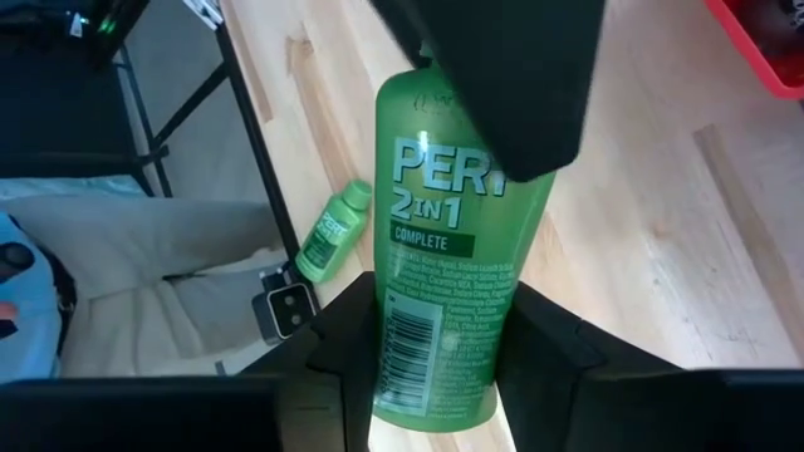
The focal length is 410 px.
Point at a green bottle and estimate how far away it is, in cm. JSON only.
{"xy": [339, 227], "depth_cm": 33.6}
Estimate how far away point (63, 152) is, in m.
1.880
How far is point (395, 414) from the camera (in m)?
0.089
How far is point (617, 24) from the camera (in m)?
0.235
